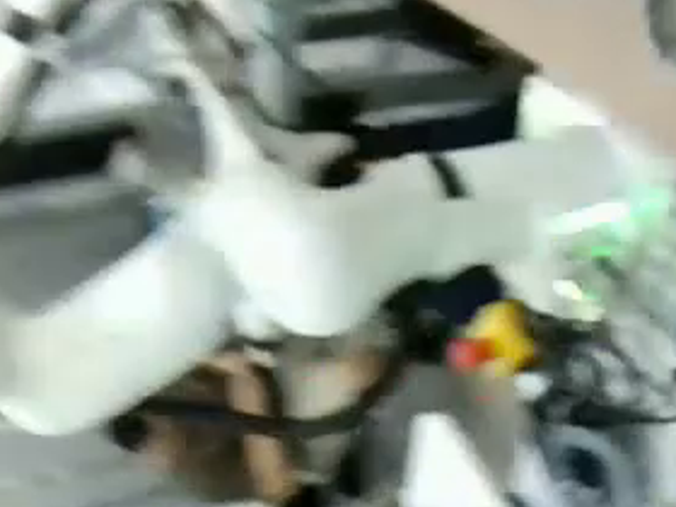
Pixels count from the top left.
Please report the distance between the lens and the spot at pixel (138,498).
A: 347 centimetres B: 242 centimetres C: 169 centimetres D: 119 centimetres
A
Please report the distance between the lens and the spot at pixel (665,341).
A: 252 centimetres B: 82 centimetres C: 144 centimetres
B
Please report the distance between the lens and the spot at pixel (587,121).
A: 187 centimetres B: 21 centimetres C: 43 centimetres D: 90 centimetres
D
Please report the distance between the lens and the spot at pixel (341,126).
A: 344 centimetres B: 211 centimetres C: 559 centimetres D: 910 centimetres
B
